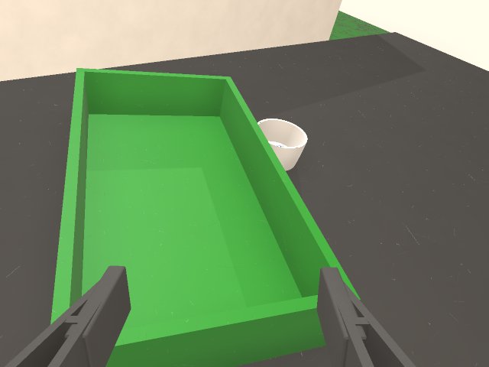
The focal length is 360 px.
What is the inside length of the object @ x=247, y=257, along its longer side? 30.0 cm
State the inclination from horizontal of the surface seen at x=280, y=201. 90°
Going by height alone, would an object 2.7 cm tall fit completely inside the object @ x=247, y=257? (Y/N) Y
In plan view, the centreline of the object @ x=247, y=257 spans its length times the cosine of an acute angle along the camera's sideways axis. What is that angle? 73°
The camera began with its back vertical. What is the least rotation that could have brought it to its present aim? 39°
